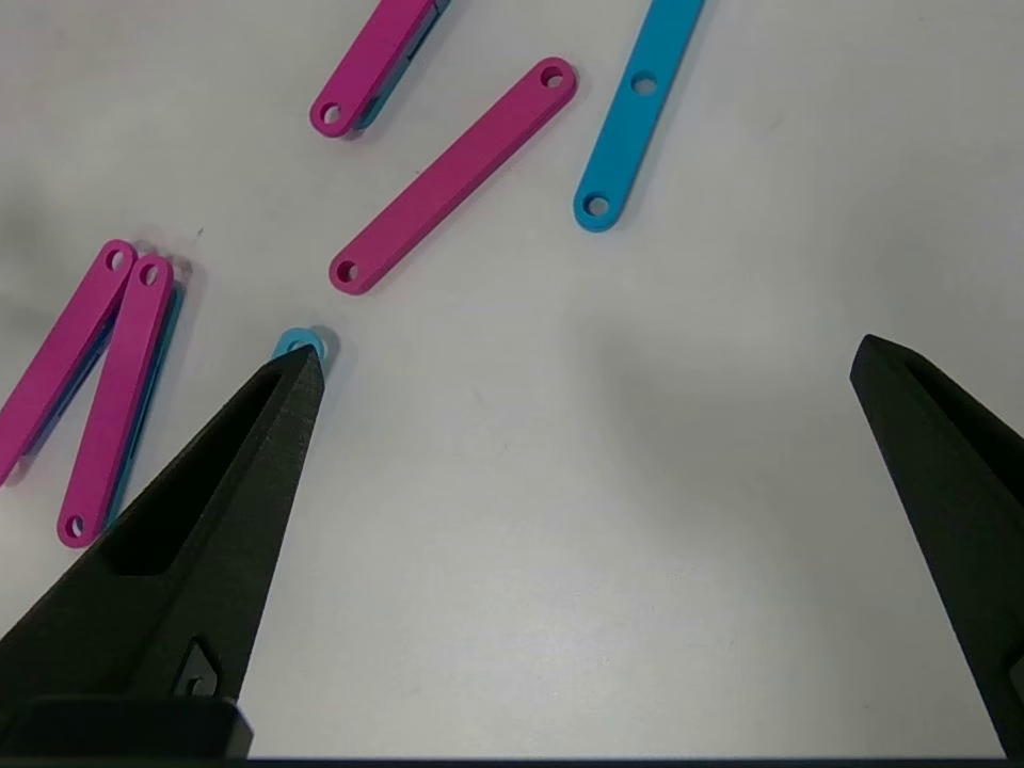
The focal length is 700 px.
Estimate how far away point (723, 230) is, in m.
0.256
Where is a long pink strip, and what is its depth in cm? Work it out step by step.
Location: (90, 489)
Edges: (74, 546), (158, 255)
Span in the image = √((158 − 74)² + (546 − 255)²) = 303 px
Real span ≈ 12.8 cm
Depth = focal length × real span / span in the image = 700 × 12.8 / 303 = 29.6 cm
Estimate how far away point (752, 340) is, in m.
0.249
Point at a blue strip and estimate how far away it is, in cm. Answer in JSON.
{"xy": [650, 97], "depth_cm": 26.2}
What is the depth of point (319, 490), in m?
0.279
